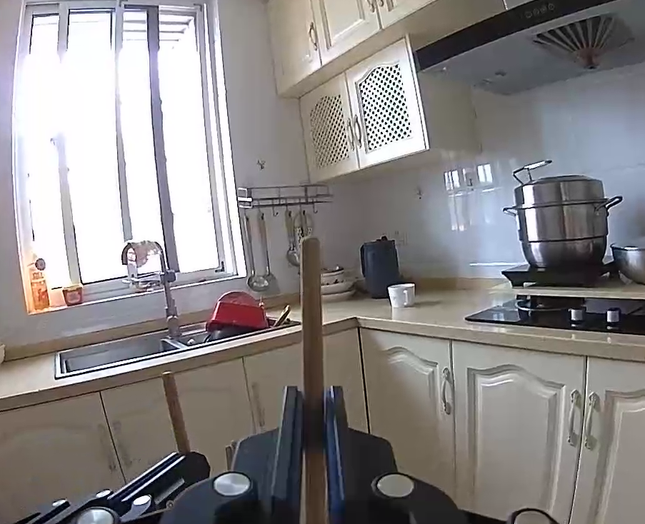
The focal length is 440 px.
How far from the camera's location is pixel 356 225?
2.150m

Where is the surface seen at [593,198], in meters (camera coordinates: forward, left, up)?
(0.987, -0.705, 0.175)

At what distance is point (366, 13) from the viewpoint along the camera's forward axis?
138.8 cm

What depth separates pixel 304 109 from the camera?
1984 millimetres

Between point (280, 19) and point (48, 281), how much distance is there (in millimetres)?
1528

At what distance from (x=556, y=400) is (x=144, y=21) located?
213.2 centimetres

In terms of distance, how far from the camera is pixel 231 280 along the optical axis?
1.815 metres

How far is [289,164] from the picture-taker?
197.1cm

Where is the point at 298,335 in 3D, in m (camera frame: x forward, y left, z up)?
(1.316, 0.073, -0.220)

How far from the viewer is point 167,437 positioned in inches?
41.98

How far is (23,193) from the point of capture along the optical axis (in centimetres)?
137.0

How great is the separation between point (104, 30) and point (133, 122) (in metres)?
0.489

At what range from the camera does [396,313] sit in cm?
140.0

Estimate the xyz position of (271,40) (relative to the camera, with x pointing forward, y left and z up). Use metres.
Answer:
(1.932, 0.241, 1.077)

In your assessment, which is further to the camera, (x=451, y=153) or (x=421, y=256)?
(x=421, y=256)

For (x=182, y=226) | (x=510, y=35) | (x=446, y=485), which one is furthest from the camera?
(x=182, y=226)

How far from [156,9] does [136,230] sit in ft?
3.468

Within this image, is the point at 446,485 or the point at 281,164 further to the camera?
the point at 281,164

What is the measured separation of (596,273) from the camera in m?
0.991

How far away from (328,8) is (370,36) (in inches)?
11.94

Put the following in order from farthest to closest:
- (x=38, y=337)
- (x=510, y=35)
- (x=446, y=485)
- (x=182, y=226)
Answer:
(x=182, y=226), (x=38, y=337), (x=446, y=485), (x=510, y=35)

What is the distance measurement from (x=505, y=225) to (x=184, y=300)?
4.185 feet

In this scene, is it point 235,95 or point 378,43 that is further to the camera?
point 235,95
